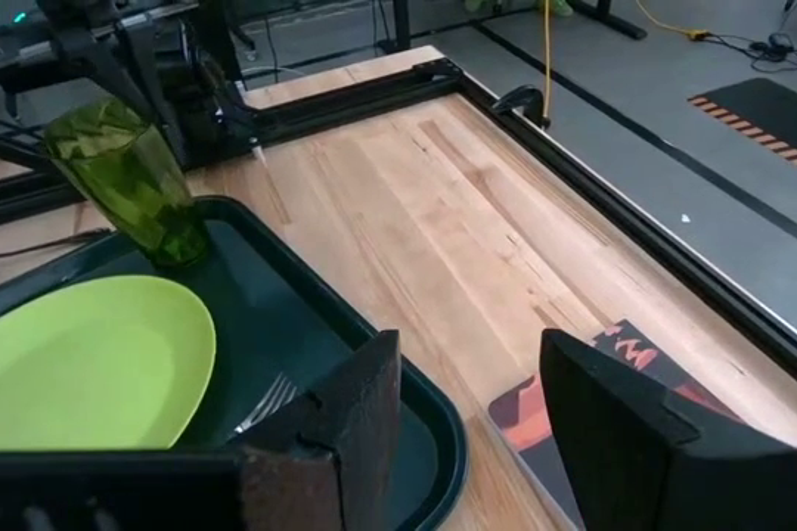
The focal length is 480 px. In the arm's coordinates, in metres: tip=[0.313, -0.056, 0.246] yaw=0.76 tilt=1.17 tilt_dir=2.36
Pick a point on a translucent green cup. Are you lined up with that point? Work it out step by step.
Translucent green cup: at (120, 177)
Where the gripper would land, going straight down: below the image
Error right in the image ≈ -0.275 m
Error up in the image ≈ 0.263 m
Image right, in the arm's axes = (cos(yaw), sin(yaw)) = (cos(0.76), sin(0.76)) = (0.725, 0.689)
Image up, in the arm's axes = (-sin(yaw), cos(yaw)) = (-0.689, 0.725)
Move = error right * image right + error up * image up = -0.275 * (0.725, 0.689) + 0.263 * (-0.689, 0.725) = (-0.381, 0.001) m
New position = tip + move = (0.313, -0.056) + (-0.381, 0.001) = (-0.068, -0.055) m
Length of the move = sqrt((-0.381)^2 + 0.001^2) = 0.381 m
Lined up (within 0.02 m)? 0.381 >= 0.02, so no
